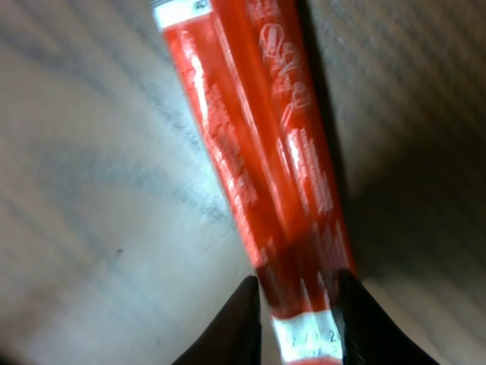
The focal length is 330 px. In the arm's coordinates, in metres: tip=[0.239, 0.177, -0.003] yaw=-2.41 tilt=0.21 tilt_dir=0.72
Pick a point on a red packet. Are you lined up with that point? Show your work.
Red packet: pixel (234, 39)
Going straight down, the gripper lands at: (289, 301)
Gap right in the picture ≈ -0.014 m
Gap up in the picture ≈ 0.069 m
Picture right, in the arm's axes = (cos(yaw), sin(yaw)) = (cos(-2.41), sin(-2.41)) = (-0.744, -0.668)
Picture up, in the arm's axes = (-sin(yaw), cos(yaw)) = (0.668, -0.744)
Move = gap right × picture right + gap up × picture up = -0.014 × (-0.744, -0.668) + 0.069 × (0.668, -0.744) = (0.057, -0.042) m
New position = tip + move = (0.239, 0.177) + (0.057, -0.042) = (0.296, 0.135) m
Length of the move = √(0.057² + (-0.042)²) = 0.071 m
Lined up (within 0.02 m)? 0.071 ≥ 0.02, so no
